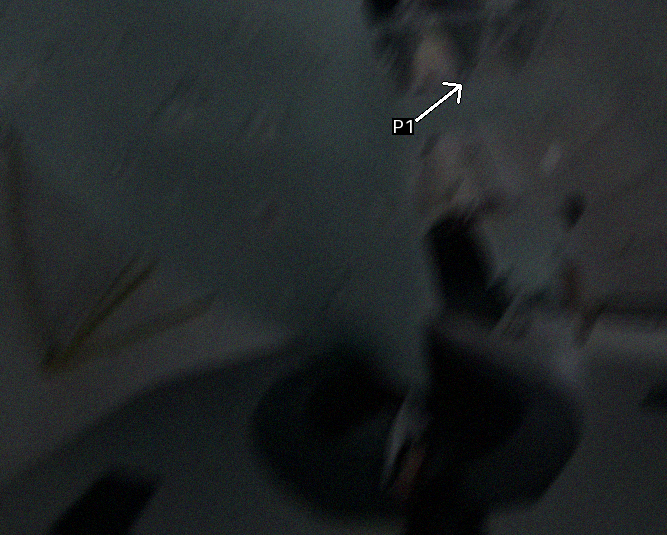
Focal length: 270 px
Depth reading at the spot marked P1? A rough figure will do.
45 inches
